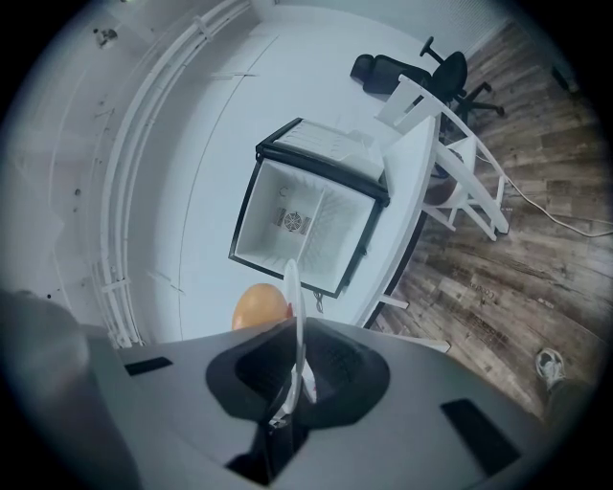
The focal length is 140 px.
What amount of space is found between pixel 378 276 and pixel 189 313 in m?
2.062

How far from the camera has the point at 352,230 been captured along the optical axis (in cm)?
57.2

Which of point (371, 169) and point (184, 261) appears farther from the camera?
point (184, 261)

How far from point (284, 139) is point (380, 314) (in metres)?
1.492

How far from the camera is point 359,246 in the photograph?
1.639 feet

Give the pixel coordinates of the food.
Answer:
(258, 309)

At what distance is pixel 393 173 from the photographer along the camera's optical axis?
1.514 feet

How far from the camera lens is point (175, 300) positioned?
140.0cm

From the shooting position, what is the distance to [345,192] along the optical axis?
505 mm

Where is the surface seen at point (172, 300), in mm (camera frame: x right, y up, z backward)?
(-1648, -689, -1403)

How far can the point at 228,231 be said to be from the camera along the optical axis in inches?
47.41

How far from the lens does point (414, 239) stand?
1.089 metres

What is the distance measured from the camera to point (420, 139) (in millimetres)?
320

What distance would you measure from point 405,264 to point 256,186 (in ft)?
4.306

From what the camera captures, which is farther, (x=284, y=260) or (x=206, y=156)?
(x=206, y=156)

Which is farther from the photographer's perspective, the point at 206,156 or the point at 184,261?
the point at 184,261

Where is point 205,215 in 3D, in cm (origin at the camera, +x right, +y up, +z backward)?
(-91.2, 28.8, -119.1)

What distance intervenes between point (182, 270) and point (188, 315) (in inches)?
24.36
